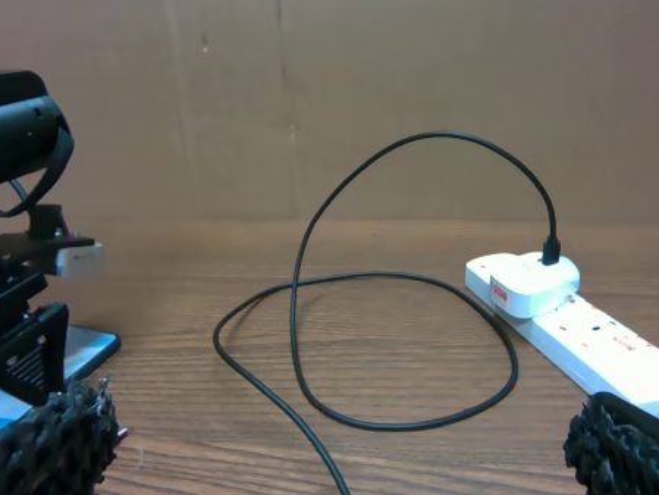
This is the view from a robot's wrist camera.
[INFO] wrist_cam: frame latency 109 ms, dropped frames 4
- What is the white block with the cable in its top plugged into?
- The white power strip
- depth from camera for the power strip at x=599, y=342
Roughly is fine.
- 341 mm
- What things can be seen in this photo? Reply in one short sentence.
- There is a looped black cable, a white plug adapter, a white power strip, black robot parts, a wooden table and a tan wall.
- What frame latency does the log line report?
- The log line reports a frame latency of 109 ms.
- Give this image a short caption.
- Black cable looped across a wooden tabletop
